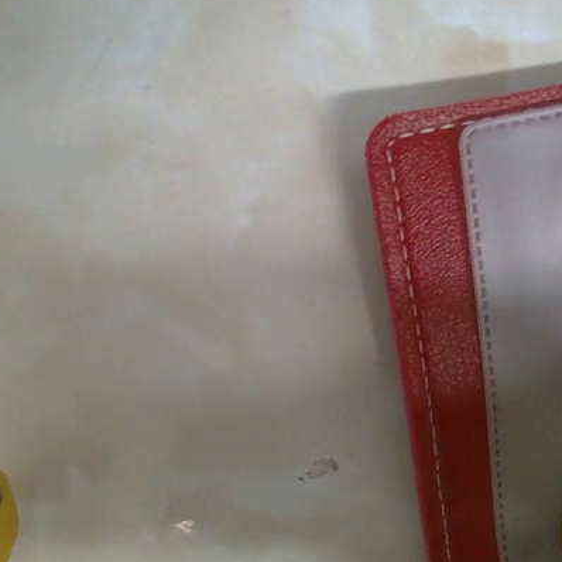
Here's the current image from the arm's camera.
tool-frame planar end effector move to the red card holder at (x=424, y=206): 2.1 centimetres to the right and 4.7 centimetres up
